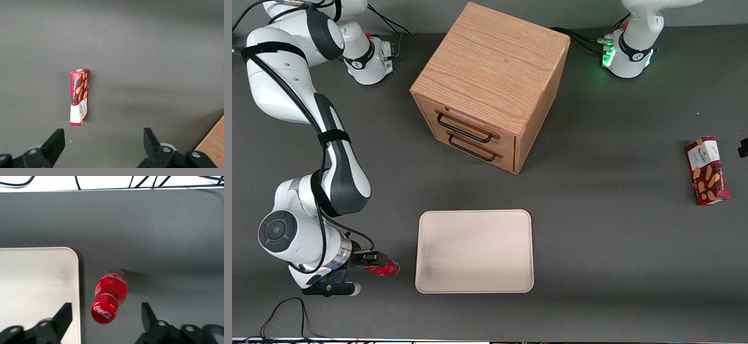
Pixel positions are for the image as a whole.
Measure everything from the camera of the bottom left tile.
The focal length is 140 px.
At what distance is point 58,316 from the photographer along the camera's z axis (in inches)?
4.45

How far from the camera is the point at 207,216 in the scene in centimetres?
30.0

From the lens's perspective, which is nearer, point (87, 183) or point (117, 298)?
point (117, 298)

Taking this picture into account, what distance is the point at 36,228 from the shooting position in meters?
0.320

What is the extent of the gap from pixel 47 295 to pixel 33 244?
12.6 centimetres

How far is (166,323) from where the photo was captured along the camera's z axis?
97mm

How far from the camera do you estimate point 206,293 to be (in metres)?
0.307

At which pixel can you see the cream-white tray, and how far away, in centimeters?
[35, 281], 32.6 centimeters

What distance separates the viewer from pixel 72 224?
315 millimetres

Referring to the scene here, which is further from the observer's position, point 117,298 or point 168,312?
point 168,312

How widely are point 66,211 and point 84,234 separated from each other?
0.230 ft

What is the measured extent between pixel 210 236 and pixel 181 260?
83 mm

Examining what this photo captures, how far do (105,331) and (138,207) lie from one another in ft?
0.990

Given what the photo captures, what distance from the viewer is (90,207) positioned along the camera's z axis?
1.022ft

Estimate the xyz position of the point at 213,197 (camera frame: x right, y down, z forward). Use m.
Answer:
(0.222, -0.140, 0.298)

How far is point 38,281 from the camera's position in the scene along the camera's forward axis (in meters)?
0.326

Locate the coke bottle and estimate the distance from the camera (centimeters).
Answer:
(111, 287), 18.2 centimeters

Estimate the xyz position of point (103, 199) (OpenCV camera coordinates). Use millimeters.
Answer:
(-23, -139, 309)
